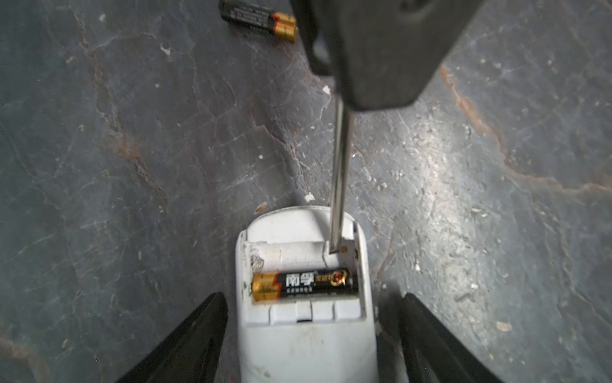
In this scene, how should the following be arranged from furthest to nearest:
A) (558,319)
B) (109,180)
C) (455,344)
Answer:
(109,180) → (558,319) → (455,344)

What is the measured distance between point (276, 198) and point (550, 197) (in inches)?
5.03

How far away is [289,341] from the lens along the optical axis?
84 mm

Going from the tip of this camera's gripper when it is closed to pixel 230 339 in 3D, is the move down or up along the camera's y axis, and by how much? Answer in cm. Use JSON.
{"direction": "down", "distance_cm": 1.9}

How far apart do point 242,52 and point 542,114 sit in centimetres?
15.4

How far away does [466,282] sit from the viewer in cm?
9.8

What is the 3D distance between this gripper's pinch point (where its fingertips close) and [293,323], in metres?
0.011

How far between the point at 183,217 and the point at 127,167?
42 mm

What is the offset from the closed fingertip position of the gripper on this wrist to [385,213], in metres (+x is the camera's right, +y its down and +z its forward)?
(0.037, -0.038, 0.009)

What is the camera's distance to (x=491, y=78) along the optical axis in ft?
0.347

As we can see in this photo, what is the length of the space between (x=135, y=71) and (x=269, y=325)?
145 mm

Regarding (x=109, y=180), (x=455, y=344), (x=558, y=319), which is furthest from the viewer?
(x=109, y=180)

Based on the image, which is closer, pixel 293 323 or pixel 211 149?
pixel 293 323

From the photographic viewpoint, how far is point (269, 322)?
0.086 meters

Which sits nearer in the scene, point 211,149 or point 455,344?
point 455,344

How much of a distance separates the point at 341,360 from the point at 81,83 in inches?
7.53

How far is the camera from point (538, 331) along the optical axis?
0.307 ft

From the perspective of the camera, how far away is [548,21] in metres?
0.106

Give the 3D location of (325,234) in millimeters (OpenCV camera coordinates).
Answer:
(7, 20, 92)

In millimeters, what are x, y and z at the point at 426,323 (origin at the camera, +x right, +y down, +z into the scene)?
(40, 45, 74)

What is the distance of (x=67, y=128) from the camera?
0.122 m

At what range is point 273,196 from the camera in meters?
0.108

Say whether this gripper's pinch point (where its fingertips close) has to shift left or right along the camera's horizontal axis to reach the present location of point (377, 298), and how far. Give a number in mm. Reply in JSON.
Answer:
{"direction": "right", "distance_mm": 32}

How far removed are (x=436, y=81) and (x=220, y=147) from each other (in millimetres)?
116

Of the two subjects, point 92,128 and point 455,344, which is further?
point 92,128

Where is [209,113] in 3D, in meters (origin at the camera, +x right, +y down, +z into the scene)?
(-0.054, -0.036, 0.116)

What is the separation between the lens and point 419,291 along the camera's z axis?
0.324 ft
